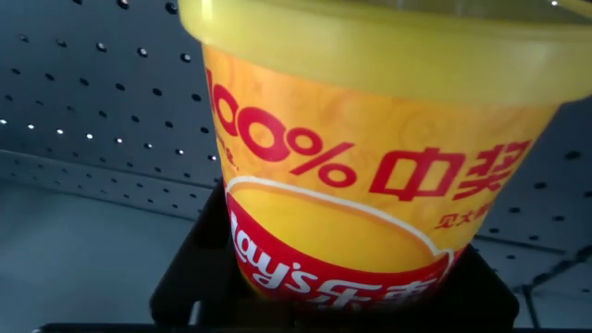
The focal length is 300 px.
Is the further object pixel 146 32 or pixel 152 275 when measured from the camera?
pixel 152 275

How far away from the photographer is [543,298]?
0.235m

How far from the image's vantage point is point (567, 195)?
0.559 feet

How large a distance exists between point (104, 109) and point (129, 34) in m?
0.073

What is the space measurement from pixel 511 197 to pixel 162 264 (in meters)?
0.286

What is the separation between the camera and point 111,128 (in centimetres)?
22.6

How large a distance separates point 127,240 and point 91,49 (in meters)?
0.195

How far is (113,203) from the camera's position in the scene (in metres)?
0.312

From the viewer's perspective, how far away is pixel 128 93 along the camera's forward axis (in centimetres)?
19.7

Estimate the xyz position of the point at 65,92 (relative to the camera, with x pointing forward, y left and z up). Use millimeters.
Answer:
(212, 163, 52)

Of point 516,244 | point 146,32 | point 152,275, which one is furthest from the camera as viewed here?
point 152,275

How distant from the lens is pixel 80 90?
0.677ft

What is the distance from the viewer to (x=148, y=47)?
0.553 feet

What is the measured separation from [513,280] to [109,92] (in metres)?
0.331

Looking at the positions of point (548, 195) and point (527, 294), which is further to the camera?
point (527, 294)

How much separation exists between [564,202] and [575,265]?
6.8 centimetres

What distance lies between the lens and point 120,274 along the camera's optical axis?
0.914 feet

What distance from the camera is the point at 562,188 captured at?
168 millimetres

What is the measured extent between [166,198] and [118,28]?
152 mm

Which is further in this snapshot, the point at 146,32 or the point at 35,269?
the point at 35,269

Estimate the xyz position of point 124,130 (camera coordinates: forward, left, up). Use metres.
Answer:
(0.223, 0.127, 0.026)

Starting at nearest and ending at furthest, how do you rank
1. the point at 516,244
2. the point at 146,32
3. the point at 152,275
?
the point at 146,32 < the point at 516,244 < the point at 152,275

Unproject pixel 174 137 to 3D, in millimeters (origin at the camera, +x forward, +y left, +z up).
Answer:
(215, 86, 20)
